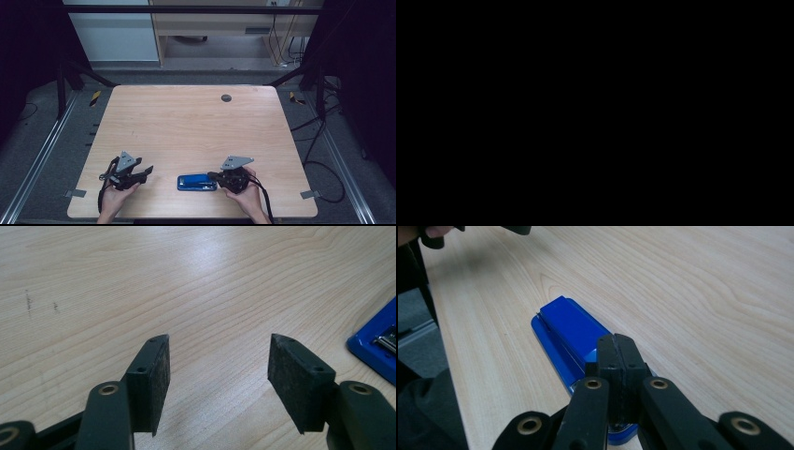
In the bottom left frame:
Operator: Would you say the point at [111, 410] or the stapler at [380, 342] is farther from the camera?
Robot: The stapler at [380, 342], by depth.
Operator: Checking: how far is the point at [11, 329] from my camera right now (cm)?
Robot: The camera is 17.7 centimetres from the point at [11, 329].
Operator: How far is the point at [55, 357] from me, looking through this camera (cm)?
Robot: About 16.1 centimetres from the camera.
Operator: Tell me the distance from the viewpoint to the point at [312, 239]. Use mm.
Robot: The camera is 254 millimetres from the point at [312, 239].
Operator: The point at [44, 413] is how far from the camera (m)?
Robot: The point at [44, 413] sits about 0.137 metres away.
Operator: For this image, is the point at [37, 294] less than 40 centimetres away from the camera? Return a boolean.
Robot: True
